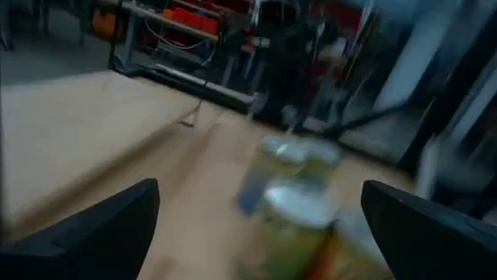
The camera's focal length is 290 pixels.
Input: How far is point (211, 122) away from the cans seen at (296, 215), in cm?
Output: Just about 42.5 cm.
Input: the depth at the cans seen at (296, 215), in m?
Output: Around 0.248 m.
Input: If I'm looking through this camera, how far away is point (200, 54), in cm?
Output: I'd estimate 348.6 cm.
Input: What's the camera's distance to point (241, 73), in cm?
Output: 347.1 cm.
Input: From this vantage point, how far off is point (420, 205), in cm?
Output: Looks like 8.5 cm.
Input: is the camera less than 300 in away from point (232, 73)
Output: Yes.
